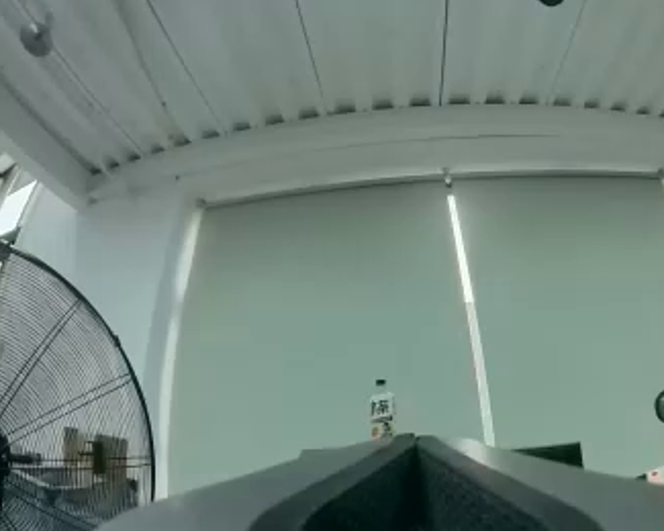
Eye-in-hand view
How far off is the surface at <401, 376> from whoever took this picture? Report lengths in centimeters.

That's 158.2 centimeters.

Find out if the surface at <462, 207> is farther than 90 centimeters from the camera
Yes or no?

yes

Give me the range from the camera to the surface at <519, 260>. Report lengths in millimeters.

Looks like 1640 millimeters.

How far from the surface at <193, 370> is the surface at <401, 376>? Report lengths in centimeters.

134.1 centimeters or so.

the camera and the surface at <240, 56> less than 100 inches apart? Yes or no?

yes

